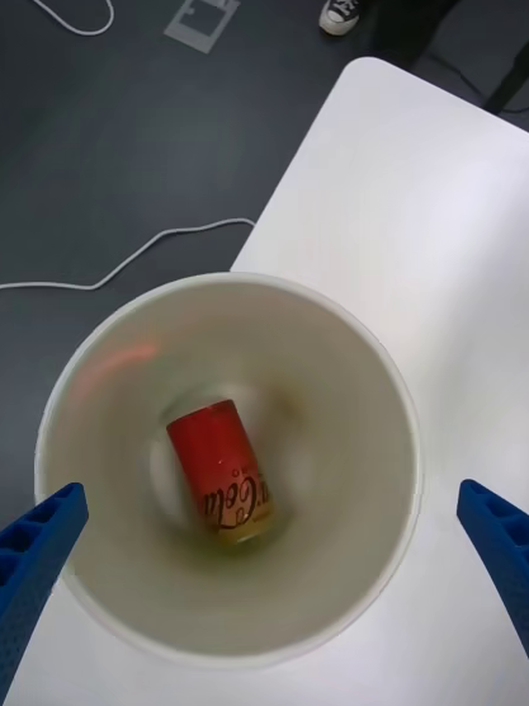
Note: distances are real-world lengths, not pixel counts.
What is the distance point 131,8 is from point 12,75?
0.423m

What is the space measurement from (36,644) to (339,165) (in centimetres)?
59.4

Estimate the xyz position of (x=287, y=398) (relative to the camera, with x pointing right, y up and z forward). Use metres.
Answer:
(0.021, -0.042, 0.463)

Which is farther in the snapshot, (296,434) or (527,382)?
(527,382)

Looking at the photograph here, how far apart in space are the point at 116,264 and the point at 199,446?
3.414 feet

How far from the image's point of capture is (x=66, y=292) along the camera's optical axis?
4.247 feet

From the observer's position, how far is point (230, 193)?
4.604ft

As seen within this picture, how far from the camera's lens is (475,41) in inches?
62.56

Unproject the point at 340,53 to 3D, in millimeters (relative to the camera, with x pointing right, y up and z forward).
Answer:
(240, 941, 1556)

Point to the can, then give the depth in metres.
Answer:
[222,472], 0.385 metres

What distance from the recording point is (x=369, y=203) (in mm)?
596

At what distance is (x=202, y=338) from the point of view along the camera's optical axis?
14.87 inches

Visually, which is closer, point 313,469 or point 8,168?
point 313,469

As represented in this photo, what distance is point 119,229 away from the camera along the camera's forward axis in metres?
1.349

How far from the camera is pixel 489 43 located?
5.218 feet

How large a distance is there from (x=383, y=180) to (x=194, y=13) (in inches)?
51.79

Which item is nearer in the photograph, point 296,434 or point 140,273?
point 296,434

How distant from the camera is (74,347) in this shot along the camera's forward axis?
49.78 inches
